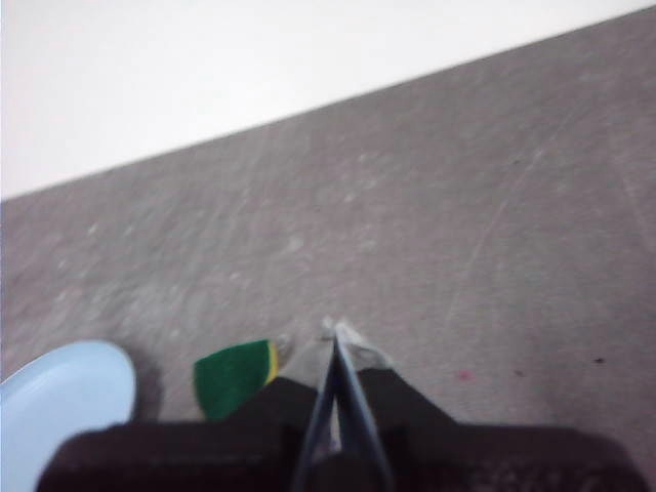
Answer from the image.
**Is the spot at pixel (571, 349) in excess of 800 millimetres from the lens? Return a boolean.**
false

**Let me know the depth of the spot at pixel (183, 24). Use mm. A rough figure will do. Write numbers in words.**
six hundred eighty-nine millimetres

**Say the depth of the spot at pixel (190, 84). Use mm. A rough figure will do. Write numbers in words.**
seven hundred forty-eight millimetres

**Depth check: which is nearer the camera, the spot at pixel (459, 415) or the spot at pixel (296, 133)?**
the spot at pixel (459, 415)

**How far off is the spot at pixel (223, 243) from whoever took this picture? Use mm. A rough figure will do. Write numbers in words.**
five hundred fifty-six millimetres

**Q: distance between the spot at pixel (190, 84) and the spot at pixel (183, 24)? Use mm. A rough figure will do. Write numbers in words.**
ninety-one millimetres

